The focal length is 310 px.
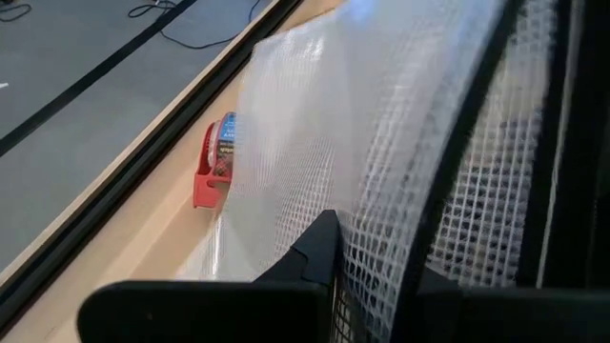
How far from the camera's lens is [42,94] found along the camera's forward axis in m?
1.290

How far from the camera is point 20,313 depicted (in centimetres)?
24.8

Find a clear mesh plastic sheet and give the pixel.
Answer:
(381, 143)

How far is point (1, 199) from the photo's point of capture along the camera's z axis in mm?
1058

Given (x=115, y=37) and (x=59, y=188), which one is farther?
(x=115, y=37)

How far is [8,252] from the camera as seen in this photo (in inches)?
38.47

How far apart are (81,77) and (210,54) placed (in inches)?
22.54

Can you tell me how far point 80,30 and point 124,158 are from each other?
66.13 inches

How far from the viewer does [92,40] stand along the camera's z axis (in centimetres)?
148.4

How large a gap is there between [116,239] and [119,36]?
1627 millimetres

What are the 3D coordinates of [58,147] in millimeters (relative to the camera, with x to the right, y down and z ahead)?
(-961, -105, 1176)

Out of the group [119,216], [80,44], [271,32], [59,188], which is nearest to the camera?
[119,216]

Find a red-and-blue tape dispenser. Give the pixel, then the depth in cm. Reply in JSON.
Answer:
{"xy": [214, 162], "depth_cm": 27.8}

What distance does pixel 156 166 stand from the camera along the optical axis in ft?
1.071

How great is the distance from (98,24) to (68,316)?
1.788 m

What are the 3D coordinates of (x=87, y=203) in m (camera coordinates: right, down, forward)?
(-0.204, 0.027, 0.282)

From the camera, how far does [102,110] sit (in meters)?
1.281

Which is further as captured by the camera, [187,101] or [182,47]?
[182,47]

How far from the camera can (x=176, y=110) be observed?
35.1 centimetres
